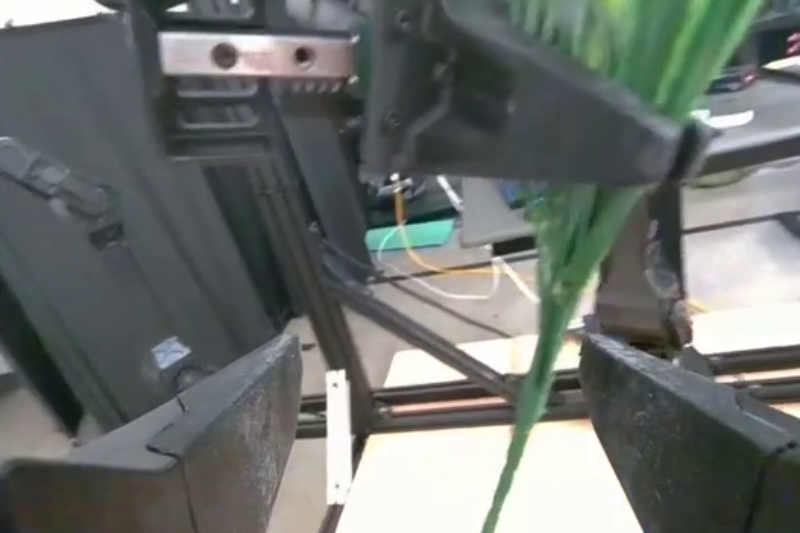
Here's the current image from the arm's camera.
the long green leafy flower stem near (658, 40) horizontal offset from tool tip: Right by 3.5 centimetres.
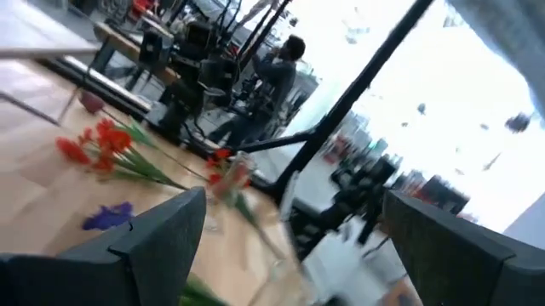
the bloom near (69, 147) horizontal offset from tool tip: Left by 31.8 centimetres.
